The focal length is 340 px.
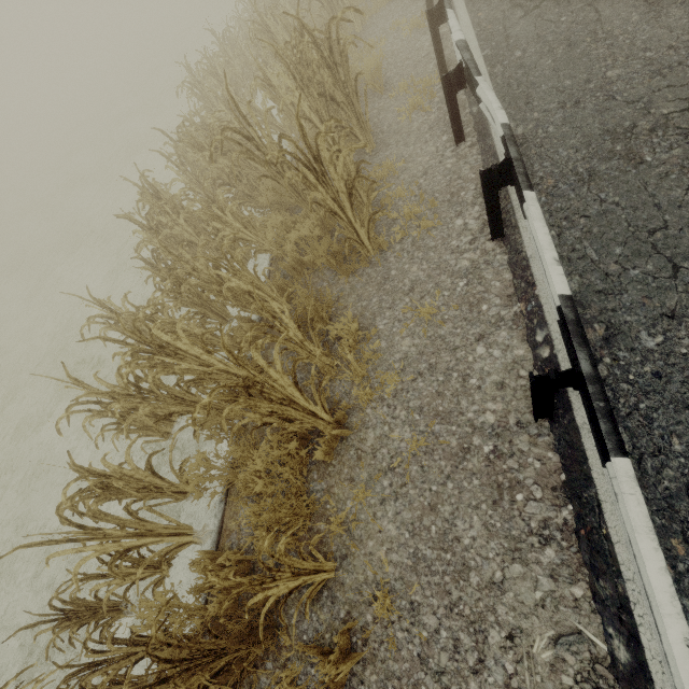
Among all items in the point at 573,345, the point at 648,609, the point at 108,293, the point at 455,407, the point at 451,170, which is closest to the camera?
the point at 648,609

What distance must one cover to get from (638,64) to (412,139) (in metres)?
2.69

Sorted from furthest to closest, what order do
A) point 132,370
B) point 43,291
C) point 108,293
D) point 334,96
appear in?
point 43,291
point 108,293
point 334,96
point 132,370

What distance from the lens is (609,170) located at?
3.32 m

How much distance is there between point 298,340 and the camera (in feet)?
11.6

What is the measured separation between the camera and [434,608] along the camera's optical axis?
101 inches

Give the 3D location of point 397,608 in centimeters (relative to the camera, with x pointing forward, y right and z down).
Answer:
(266, 41, 204)

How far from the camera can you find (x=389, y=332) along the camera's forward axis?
12.8 ft

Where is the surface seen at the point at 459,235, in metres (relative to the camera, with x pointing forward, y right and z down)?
(4.07, 1.35, -1.29)

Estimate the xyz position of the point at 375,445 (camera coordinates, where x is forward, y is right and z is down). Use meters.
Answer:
(3.36, 0.30, 0.98)

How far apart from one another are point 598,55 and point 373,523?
579 cm

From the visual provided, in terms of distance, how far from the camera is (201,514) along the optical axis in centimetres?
450

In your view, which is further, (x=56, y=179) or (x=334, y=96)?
(x=56, y=179)

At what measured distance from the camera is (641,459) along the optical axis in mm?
2279

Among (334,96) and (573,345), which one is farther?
(334,96)

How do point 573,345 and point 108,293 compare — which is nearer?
point 573,345

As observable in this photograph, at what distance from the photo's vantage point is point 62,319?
10422 millimetres

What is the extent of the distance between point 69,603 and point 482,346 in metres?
5.12

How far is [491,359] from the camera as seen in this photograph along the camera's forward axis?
3.20 metres

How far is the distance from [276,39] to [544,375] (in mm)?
8890
